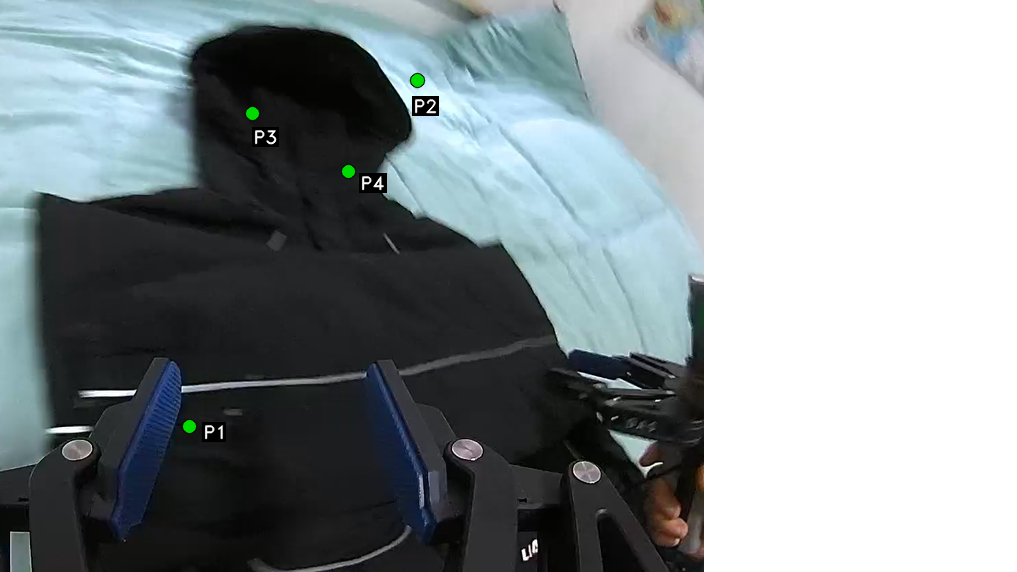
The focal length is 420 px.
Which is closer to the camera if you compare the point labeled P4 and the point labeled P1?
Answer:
point labeled P1
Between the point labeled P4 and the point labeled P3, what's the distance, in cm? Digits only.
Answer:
12.3
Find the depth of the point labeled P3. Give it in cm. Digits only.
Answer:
41.7
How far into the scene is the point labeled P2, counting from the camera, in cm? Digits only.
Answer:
83.8
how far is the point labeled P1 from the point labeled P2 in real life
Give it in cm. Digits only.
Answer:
85.1
